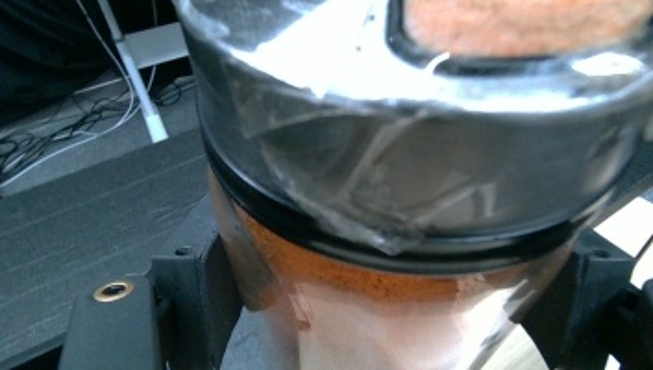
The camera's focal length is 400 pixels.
What's the camera depth reading for the spot at pixel column 176, row 36, in centimetres? Just the number.
Answer: 189.5
What's the camera depth reading for the spot at pixel column 178, row 60, in centimetres? Just the number.
Answer: 213.5
What's the camera depth reading for the spot at pixel column 245, row 250, in centimetres? Just the number.
Answer: 7.1
What's the camera depth reading for the spot at pixel column 135, row 39, in centimetres? Just the number.
Answer: 182.3
